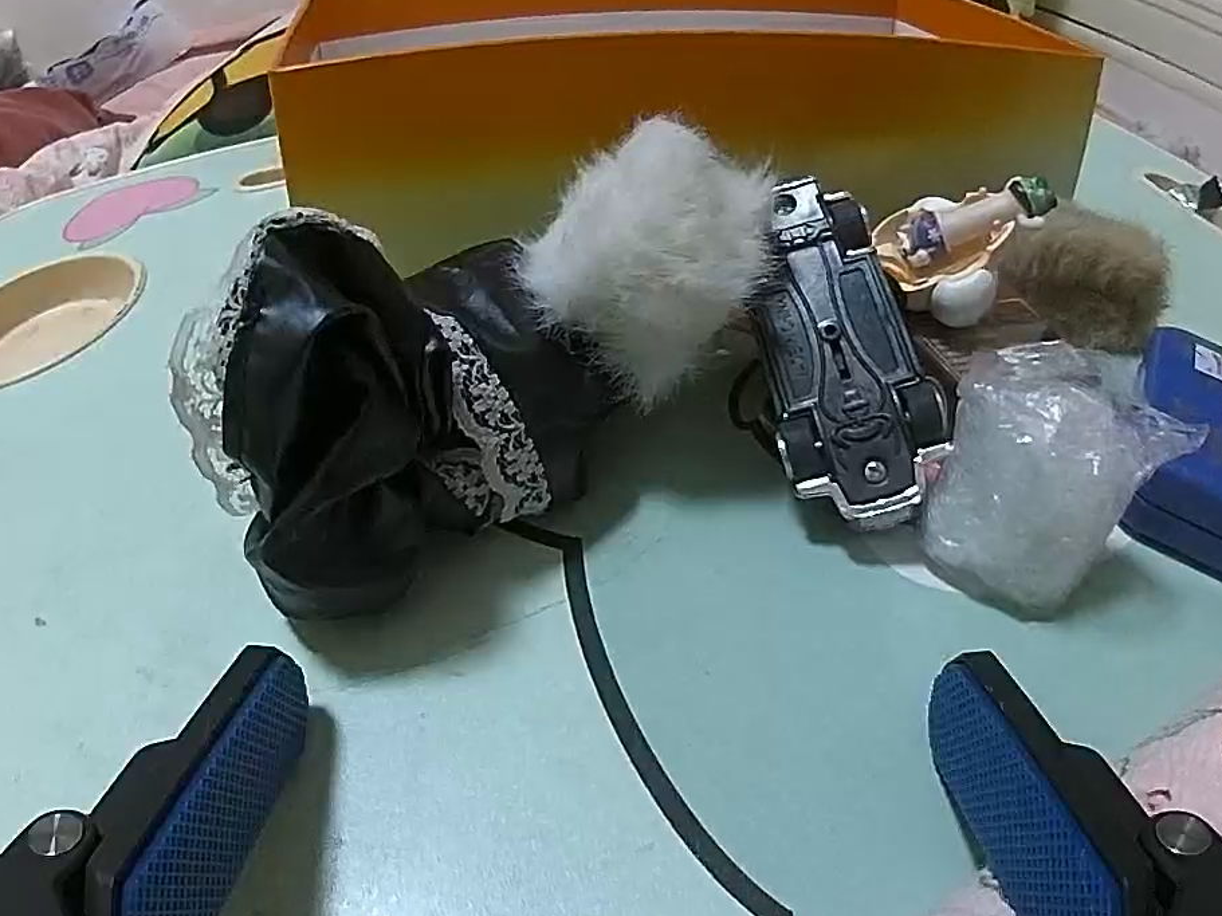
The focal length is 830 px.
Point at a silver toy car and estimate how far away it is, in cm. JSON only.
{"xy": [840, 354], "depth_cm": 14.5}
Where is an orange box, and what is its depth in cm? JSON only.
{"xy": [686, 99], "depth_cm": 18.7}
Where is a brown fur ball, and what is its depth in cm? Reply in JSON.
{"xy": [1088, 287], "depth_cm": 18.1}
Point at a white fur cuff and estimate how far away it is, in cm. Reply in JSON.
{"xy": [655, 256], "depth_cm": 13.6}
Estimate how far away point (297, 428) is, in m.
0.111
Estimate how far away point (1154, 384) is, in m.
0.152
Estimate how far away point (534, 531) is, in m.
0.152
